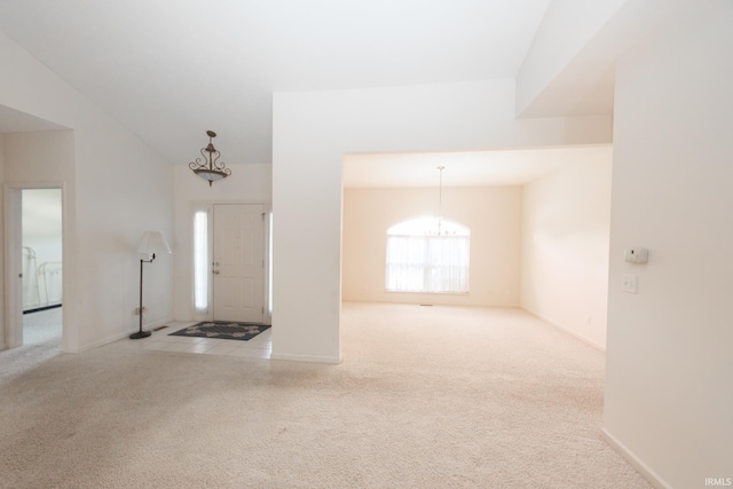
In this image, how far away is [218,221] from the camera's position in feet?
16.7

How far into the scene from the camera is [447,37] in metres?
2.68

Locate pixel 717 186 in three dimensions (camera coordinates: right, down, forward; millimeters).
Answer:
(1632, -272, 1402)

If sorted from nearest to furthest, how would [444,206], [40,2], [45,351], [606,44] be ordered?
[606,44] < [40,2] < [45,351] < [444,206]

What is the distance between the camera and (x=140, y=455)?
1.91m

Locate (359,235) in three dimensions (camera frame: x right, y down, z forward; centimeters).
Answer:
(-18, -22, 729)

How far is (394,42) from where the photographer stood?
2.76 metres

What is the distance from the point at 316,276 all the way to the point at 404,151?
167cm

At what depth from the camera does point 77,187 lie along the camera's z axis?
3582 mm

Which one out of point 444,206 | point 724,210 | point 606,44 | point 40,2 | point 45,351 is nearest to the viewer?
point 724,210

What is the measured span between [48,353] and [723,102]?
20.2ft

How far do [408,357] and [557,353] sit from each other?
6.37 feet

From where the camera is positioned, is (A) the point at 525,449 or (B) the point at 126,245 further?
(B) the point at 126,245

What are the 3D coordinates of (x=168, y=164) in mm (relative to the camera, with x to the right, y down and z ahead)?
(-3255, -1321, 4969)

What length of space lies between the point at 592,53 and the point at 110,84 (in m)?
4.72

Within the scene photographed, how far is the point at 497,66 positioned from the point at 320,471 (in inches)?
143

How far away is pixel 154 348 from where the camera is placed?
12.5ft

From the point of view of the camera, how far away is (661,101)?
67.2 inches

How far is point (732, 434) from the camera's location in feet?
4.33

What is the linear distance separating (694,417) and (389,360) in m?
2.49

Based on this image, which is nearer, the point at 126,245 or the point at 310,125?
the point at 310,125

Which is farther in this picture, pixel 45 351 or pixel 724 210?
pixel 45 351

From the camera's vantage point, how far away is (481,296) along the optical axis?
6.82 meters
